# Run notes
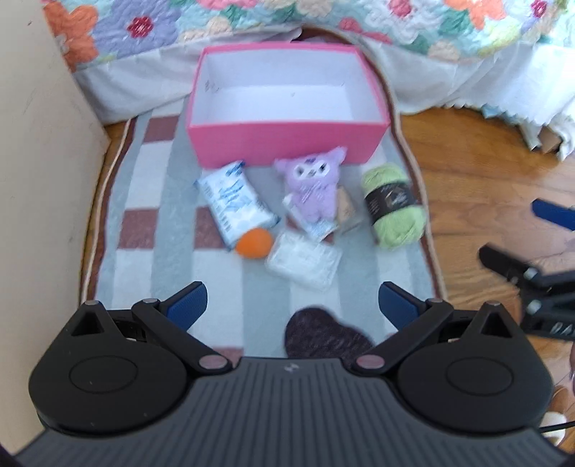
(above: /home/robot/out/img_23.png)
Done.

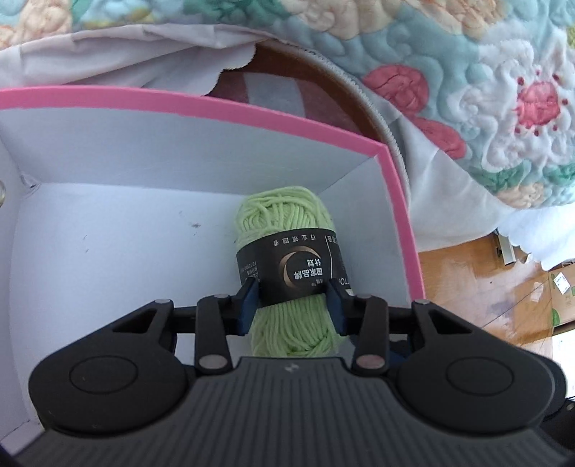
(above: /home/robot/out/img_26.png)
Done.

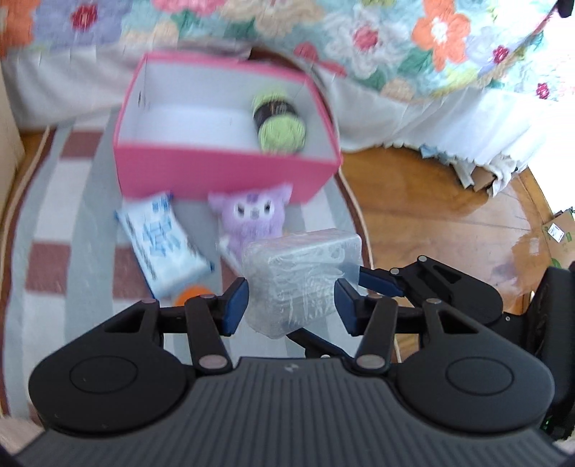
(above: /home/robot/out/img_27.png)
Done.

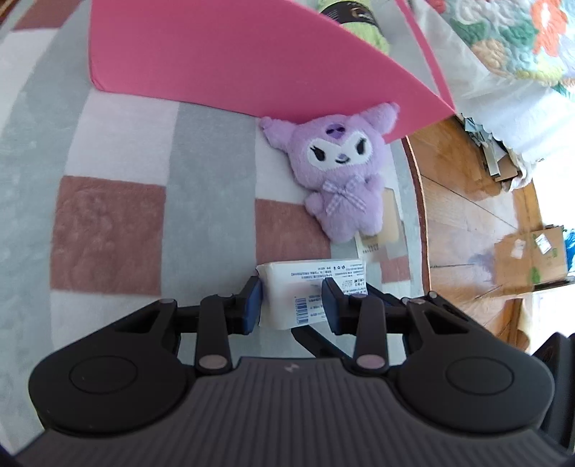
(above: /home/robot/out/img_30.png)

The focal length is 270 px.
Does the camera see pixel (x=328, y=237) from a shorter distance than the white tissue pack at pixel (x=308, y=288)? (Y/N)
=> N
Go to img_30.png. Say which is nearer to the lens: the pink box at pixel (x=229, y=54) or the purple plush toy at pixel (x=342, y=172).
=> The pink box
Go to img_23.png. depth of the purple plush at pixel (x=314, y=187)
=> 35.9cm
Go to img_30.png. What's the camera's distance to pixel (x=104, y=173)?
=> 13.4cm
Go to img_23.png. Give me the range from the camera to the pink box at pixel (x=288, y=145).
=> 37.8cm
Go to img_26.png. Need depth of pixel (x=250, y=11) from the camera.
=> 11.7cm
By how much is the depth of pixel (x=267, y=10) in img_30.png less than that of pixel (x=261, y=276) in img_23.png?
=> 25.9cm
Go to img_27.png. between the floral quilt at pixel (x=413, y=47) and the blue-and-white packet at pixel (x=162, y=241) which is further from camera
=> The floral quilt
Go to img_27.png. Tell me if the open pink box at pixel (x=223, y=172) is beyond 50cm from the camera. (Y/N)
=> N
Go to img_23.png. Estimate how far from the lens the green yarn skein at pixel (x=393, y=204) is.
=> 34.7cm
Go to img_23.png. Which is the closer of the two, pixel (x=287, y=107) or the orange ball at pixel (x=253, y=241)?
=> The orange ball at pixel (x=253, y=241)
